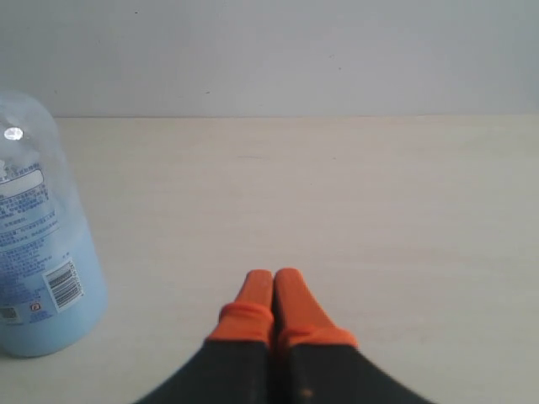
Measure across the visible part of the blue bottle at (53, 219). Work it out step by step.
Physical span ≈ 16.9 cm
Edge pixels: (53, 119), (53, 351)
Span in the image = 351 - 119 = 232 px
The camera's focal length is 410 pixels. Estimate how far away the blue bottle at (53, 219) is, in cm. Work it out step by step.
Depth = focal length · physical span / span in the image = 410 · 16.9 / 232 = 29.9 cm
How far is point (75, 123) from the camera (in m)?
0.681
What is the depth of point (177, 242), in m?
0.421
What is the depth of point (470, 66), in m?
0.641
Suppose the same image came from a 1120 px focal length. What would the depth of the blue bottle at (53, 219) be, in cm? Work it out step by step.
Depth = focal length · physical span / span in the image = 1120 · 16.9 / 232 = 81.6 cm
